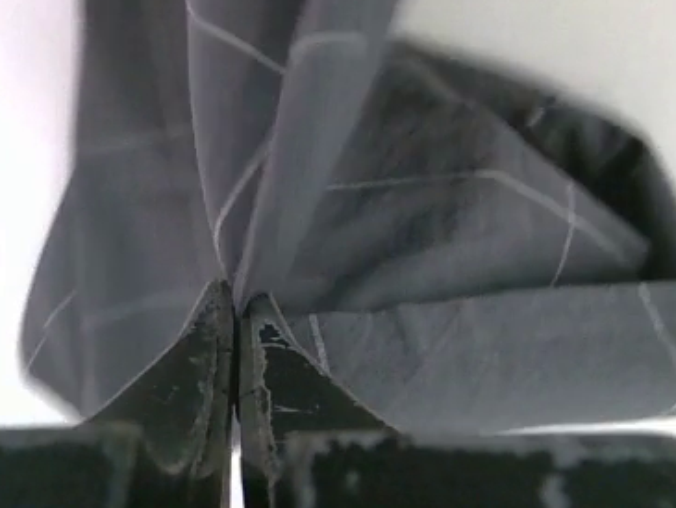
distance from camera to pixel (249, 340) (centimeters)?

That's 11 cm.

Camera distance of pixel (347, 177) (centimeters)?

About 28 cm from the camera.

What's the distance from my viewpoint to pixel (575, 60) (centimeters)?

Depth: 29 cm.

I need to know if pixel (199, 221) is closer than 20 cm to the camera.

No

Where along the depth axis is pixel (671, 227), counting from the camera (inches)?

Depth: 11 in.

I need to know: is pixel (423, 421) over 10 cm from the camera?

Yes

